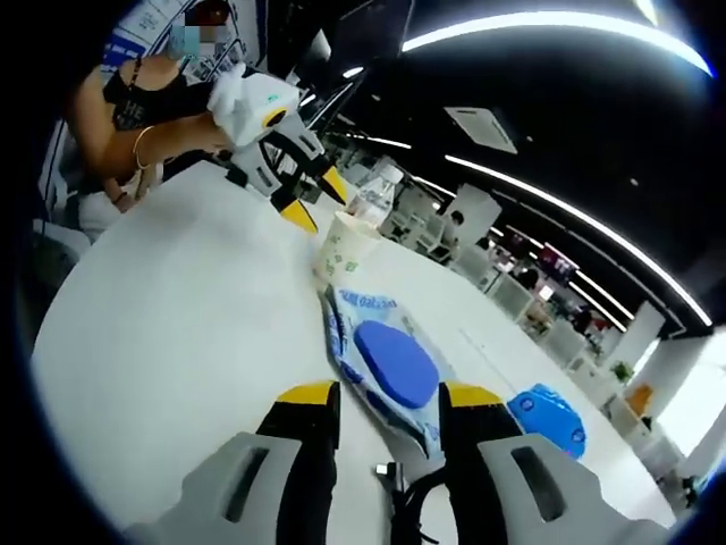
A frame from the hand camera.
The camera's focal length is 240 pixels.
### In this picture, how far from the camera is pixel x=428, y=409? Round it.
19 centimeters from the camera.

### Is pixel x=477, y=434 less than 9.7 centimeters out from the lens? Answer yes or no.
yes

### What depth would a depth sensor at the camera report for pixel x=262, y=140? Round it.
I'd say 21 centimeters.

